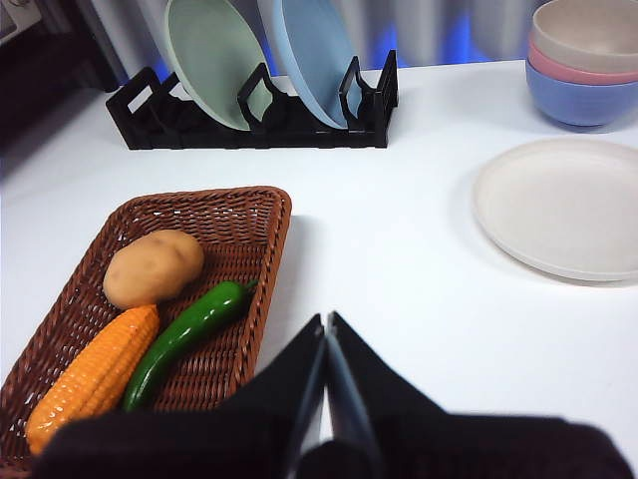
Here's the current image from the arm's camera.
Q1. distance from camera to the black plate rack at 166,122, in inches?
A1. It's 25.9 in away.

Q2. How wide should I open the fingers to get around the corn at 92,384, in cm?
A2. My estimate is 4.7 cm.

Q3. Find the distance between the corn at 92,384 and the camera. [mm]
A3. It's 328 mm away.

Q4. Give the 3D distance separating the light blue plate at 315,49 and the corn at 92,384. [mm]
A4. My estimate is 460 mm.

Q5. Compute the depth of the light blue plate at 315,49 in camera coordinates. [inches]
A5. Its depth is about 22.9 in.

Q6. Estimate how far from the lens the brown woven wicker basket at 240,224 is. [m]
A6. Looks like 0.466 m.

